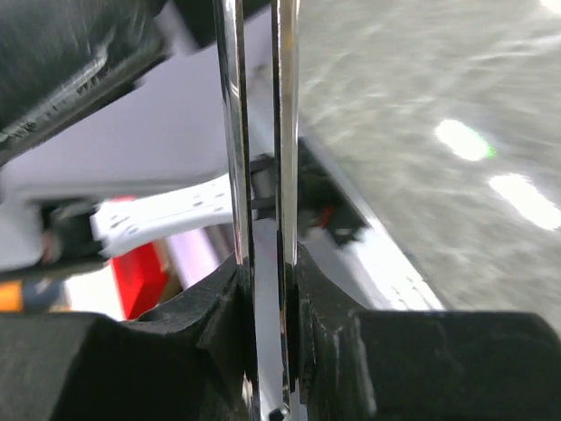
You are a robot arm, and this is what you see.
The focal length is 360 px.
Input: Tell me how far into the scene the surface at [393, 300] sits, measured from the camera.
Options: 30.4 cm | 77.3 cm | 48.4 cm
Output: 48.4 cm
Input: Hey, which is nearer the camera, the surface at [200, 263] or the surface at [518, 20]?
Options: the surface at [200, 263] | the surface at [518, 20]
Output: the surface at [518, 20]
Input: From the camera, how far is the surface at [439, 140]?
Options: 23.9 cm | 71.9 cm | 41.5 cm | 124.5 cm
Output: 41.5 cm
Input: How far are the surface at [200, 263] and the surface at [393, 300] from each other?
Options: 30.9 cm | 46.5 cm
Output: 46.5 cm
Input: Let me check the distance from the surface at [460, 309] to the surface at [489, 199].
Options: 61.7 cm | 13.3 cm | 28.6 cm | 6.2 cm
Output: 13.3 cm
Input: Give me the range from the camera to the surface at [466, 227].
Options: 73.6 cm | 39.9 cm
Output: 39.9 cm
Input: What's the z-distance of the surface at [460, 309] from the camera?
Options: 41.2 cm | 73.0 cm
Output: 41.2 cm
